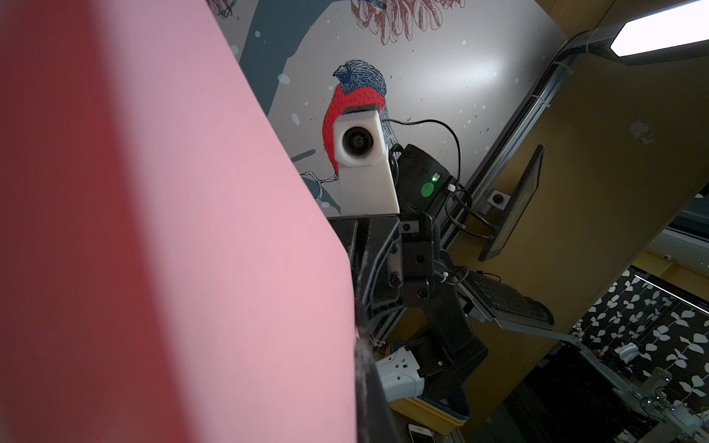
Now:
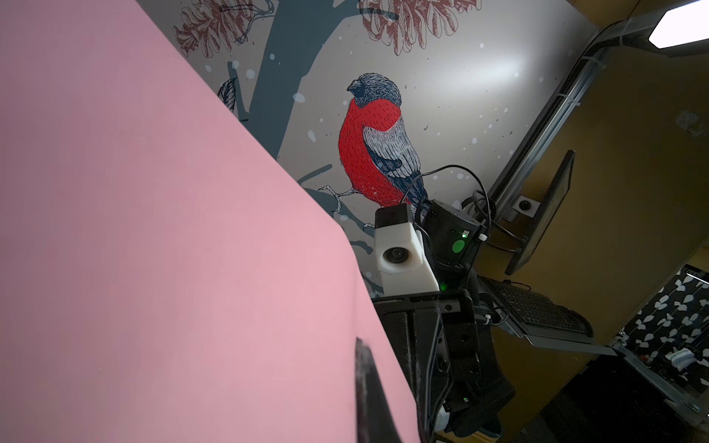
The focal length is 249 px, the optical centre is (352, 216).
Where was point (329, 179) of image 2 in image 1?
[312, 164]
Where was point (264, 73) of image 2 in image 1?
[248, 51]
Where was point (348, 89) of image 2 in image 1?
[334, 74]
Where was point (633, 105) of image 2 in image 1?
[596, 112]
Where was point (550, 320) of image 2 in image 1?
[516, 308]
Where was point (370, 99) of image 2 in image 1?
[356, 86]
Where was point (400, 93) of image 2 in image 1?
[385, 82]
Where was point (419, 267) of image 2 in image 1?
moved
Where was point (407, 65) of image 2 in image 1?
[393, 56]
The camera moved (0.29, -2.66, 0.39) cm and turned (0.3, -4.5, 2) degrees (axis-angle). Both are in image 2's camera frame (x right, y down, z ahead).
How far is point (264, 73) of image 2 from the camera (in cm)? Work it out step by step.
In image 1: (248, 51)
Lens distortion: small, but non-square pixels can throw off triangulation
Depth ~ 51.3 cm
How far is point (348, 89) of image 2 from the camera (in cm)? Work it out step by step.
In image 1: (334, 74)
Lens distortion: small, but non-square pixels can throw off triangulation
Depth ~ 53.1 cm
